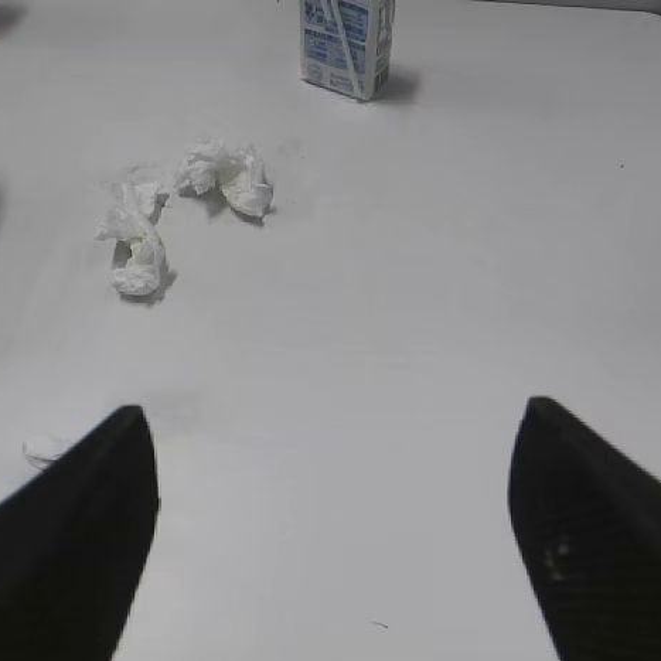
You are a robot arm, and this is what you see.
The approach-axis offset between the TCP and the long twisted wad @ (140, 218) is 349 mm.
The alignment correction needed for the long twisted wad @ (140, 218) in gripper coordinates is 124 mm to the left and 60 mm down.
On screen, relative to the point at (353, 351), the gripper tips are lower.
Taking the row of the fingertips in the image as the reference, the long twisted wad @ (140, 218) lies above it.
